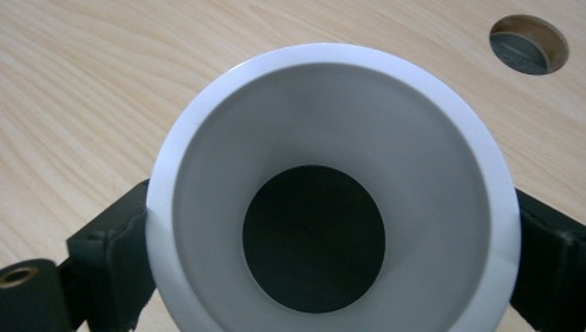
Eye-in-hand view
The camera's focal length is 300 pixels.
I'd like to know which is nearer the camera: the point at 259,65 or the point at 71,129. It looks like the point at 259,65 is nearer.
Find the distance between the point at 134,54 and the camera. Its depth is about 0.204 m.
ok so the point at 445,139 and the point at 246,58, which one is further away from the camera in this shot The point at 246,58, it's more distant.
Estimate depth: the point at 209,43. 0.206 m from the camera.
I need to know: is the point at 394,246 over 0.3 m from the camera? no
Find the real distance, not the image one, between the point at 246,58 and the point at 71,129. Approximately 0.119 m.
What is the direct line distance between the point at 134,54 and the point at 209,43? Around 0.051 m, point to point.
